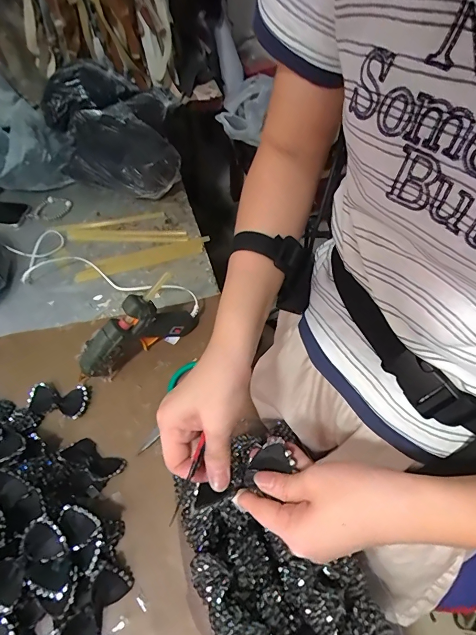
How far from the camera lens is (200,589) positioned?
1.480 ft

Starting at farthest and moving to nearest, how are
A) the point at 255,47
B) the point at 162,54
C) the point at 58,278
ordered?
1. the point at 255,47
2. the point at 162,54
3. the point at 58,278

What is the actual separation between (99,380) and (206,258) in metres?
0.34

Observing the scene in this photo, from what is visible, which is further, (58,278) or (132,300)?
(58,278)

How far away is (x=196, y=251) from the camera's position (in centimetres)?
84.6

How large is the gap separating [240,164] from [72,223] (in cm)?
99.6

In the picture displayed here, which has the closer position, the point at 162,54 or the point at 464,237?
the point at 464,237

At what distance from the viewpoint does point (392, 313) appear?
298 mm

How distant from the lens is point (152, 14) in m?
0.98

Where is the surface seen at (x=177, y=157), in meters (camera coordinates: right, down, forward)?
(-0.141, -0.372, 0.892)

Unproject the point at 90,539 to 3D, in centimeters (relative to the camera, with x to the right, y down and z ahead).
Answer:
(-18.4, 27.7, 48.1)

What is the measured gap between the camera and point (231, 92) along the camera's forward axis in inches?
46.50

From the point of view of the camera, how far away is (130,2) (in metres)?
0.95

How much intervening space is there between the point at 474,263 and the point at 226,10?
131.3cm

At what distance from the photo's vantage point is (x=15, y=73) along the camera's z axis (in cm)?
105.5

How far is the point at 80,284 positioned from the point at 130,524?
479 millimetres

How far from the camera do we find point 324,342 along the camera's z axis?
36.5 centimetres

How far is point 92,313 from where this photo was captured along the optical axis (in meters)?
0.75

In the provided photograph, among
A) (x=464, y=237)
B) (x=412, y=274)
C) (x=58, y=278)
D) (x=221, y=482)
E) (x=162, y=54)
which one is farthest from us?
(x=162, y=54)

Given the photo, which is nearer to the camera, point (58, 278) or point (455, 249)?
point (455, 249)

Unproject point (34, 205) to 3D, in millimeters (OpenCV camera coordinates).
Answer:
(-489, -269, 924)

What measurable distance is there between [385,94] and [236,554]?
0.48 metres

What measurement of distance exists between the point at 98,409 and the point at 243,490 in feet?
1.26
